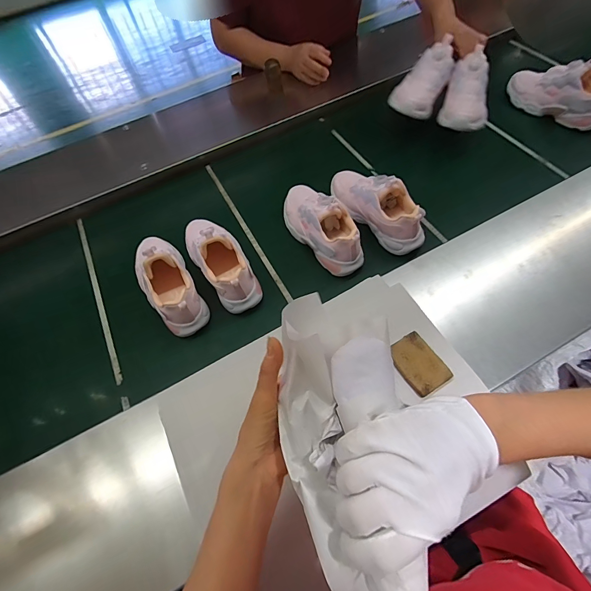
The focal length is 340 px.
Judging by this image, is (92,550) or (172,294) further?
(92,550)

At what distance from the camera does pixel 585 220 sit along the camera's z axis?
615 mm

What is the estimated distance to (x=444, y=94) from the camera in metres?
0.748

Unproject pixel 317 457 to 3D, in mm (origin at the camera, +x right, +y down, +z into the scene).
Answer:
(17, 126, 266)

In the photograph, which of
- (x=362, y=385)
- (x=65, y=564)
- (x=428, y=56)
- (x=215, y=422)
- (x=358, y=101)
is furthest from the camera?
(x=65, y=564)

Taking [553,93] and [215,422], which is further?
[553,93]

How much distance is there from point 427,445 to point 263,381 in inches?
5.21

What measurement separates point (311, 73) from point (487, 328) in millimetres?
752

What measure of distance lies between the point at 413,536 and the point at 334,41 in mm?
1185

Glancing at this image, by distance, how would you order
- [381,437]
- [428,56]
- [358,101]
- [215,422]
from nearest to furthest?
[381,437], [215,422], [428,56], [358,101]

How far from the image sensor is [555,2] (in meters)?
1.312

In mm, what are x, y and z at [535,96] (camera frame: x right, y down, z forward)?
(549, -454, 781)

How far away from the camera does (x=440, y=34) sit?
29.12 inches

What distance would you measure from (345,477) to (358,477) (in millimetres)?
12

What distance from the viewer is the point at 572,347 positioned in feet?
2.106

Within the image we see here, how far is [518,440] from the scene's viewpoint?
9.99 inches

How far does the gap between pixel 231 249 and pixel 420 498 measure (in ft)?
1.529

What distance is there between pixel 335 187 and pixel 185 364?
448mm

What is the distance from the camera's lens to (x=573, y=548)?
602 millimetres

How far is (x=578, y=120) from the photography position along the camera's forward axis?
0.745 meters

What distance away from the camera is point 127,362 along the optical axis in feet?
1.920

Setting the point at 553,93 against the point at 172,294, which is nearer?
the point at 172,294

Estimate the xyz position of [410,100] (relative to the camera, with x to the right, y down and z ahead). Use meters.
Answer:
(0.238, -0.402, 0.707)
